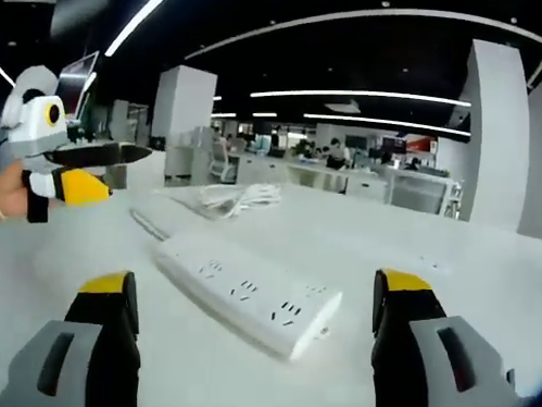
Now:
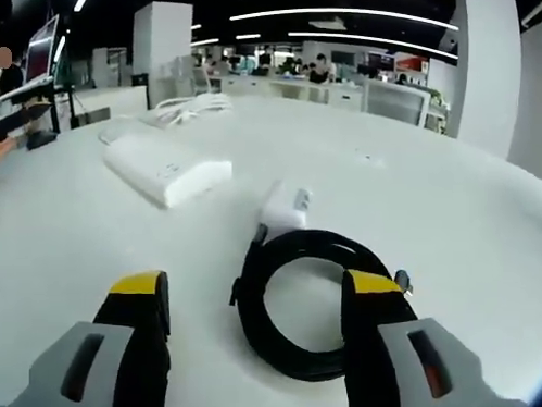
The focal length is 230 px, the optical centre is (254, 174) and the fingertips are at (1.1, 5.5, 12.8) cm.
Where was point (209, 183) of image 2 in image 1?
[324, 321]
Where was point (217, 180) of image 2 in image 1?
[329, 314]
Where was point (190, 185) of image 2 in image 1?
[313, 331]
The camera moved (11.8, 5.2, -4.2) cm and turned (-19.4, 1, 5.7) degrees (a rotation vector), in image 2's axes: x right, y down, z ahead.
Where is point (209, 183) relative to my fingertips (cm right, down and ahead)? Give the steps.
Match in image 1: (324, 321)
Lens distortion: too large to triangulate
Depth ≈ 24.2 cm
Right of the camera ≈ -4.9 cm
Down from the camera ≈ 0.9 cm
Offset = (right, down, depth) - fingertips = (-4.9, 0.9, 24.2) - (1.1, 5.5, 12.8) = (-6.0, -4.6, 11.4) cm
Would the fingertips close on that exact spot? no
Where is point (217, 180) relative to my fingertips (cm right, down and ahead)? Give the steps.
Match in image 1: (329, 314)
Lens distortion: too large to triangulate
Depth ≈ 25.3 cm
Right of the camera = (x - centre x) * depth / focal length = (217 - 254) * 25.3 / 230 = -4.1 cm
Down from the camera = (y - centre y) * depth / focal length = (180 - 174) * 25.3 / 230 = 0.7 cm
Offset = (right, down, depth) - fingertips = (-4.1, 0.7, 25.3) - (1.1, 5.5, 12.8) = (-5.2, -4.8, 12.5) cm
Would the fingertips close on that exact spot? no
